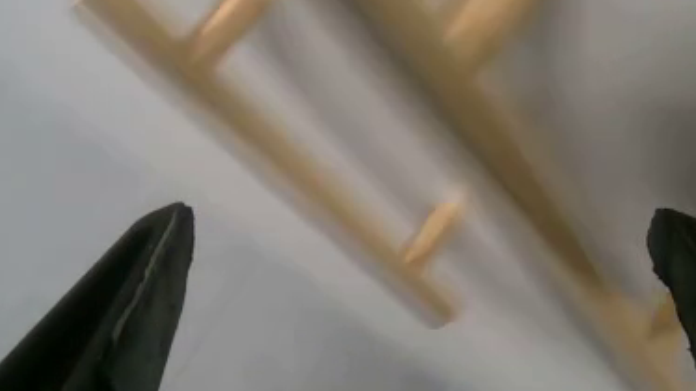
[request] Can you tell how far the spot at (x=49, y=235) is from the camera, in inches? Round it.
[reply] Approx. 19 in.
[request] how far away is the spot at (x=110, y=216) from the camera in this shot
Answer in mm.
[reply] Approx. 501 mm.
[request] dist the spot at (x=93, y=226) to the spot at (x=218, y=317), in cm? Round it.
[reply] Approx. 15 cm.
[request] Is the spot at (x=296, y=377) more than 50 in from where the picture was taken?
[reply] No.
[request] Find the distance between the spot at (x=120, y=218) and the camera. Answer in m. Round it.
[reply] Approx. 0.50 m.
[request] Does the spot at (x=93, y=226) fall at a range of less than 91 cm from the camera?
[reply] Yes.
